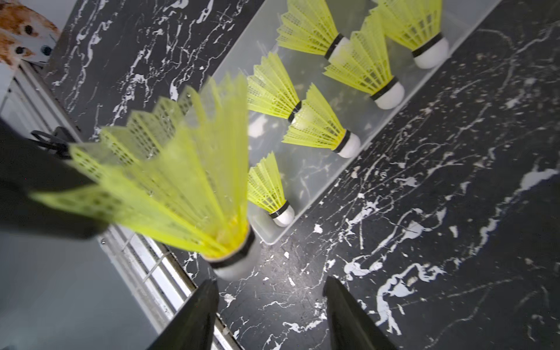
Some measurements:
What two moves in the plane at right angles to the fingers would put the TCP in line with the neon yellow-green plastic shuttlecock @ (273, 99) (inches)?
Answer:
Jog 0.0 inches to the left and 2.5 inches up.
What is the forward (approach-axis) distance from the jaw tips to the neon yellow-green plastic shuttlecock @ (273, 99) (inches)?
Answer:
The neon yellow-green plastic shuttlecock @ (273, 99) is 6.3 inches ahead.
